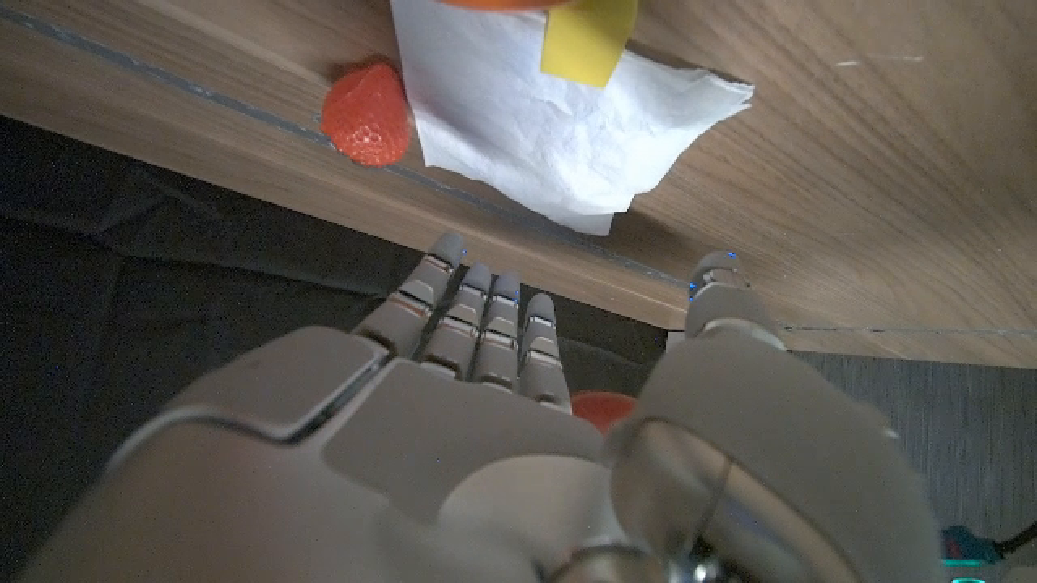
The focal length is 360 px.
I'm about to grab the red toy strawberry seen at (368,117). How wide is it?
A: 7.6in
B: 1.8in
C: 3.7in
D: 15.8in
B
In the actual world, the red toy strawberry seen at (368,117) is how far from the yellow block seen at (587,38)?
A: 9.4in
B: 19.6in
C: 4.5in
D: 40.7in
C
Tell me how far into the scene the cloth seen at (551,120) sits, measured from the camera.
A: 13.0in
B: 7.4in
B
